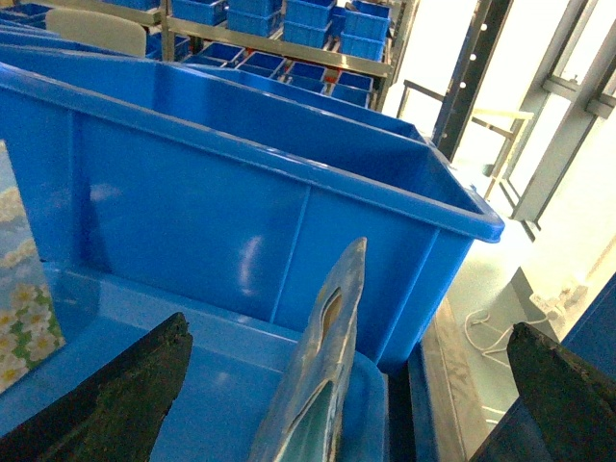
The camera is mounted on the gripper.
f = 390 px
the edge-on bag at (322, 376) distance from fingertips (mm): 38
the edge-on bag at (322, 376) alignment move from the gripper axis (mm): left: 7 / down: 35
